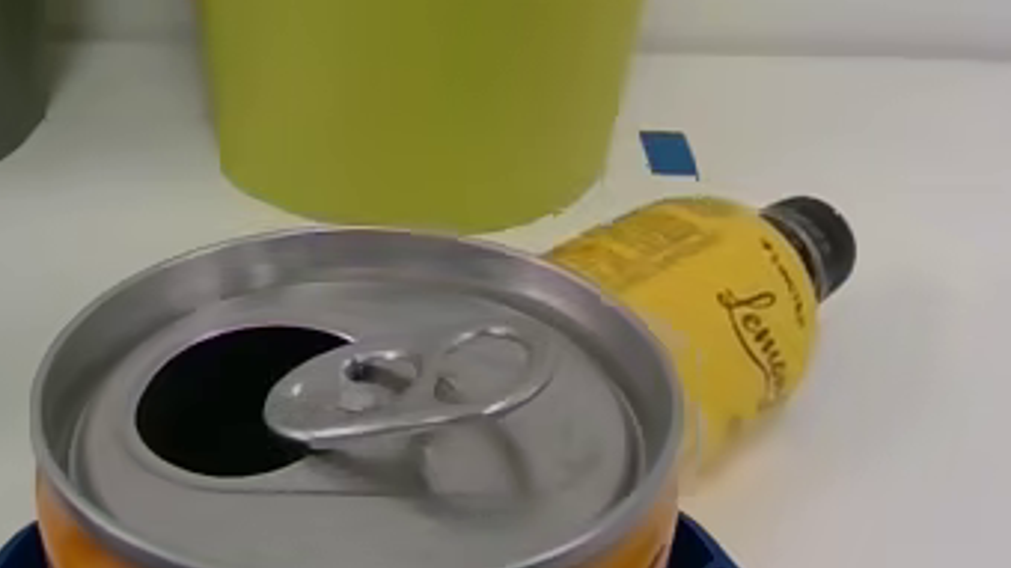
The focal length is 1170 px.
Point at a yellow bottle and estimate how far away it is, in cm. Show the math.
Pixel: (741, 310)
Endpoints: (670, 199), (795, 383)
Size in pixels = √((795 − 670)² + (383 − 199)²) = 222 px
Actual size ≈ 5.5 cm
Depth = focal length × actual size ÷ size in pixels = 1170 × 5.5 ÷ 222 = 29.0 cm
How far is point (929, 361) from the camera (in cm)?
35.1
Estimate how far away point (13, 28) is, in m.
0.444
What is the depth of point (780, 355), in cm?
28.6
